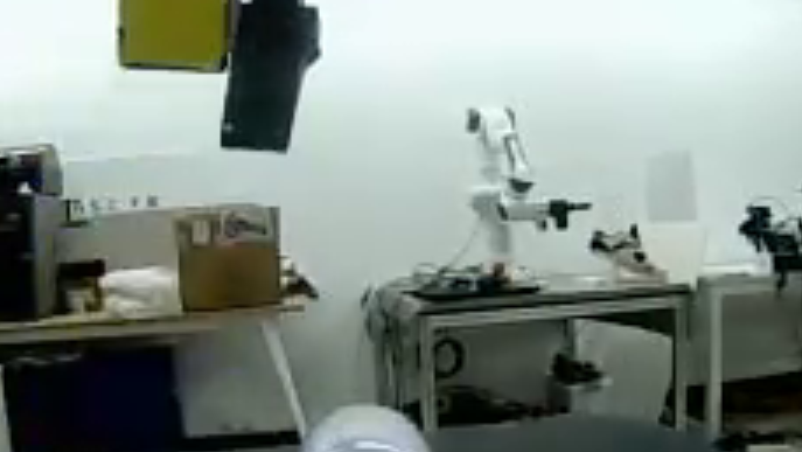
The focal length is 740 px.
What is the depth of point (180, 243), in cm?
240.3
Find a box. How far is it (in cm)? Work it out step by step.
Position in the image: (229, 243)
Opposite edges: (181, 260), (279, 253)
Apparent span = √((279 - 181)² + (260 - 253)²) = 98 px
Physical span ≈ 33.2 cm
Depth = focal length · physical span / apparent span = 740 · 33.2 / 98 = 250.7 cm
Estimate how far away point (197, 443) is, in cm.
306.8
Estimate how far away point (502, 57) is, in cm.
314.3
